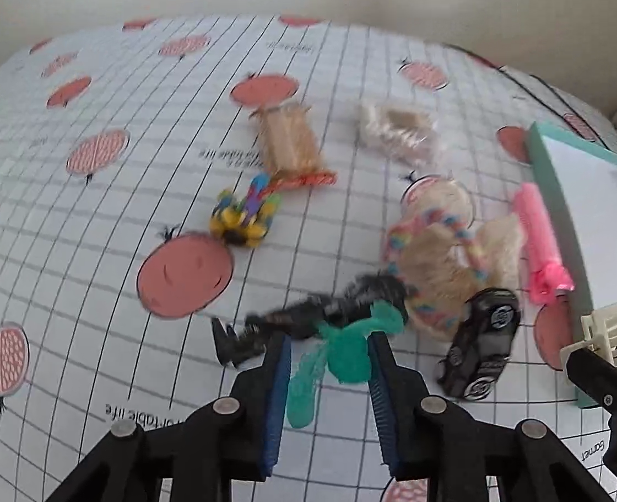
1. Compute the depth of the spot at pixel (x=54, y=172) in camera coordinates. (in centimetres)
27.0 cm.
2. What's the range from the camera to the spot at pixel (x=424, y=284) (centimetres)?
20.2 cm.
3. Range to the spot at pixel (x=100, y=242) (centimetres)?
23.3 cm.
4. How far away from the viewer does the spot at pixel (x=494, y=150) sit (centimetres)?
30.4 cm.
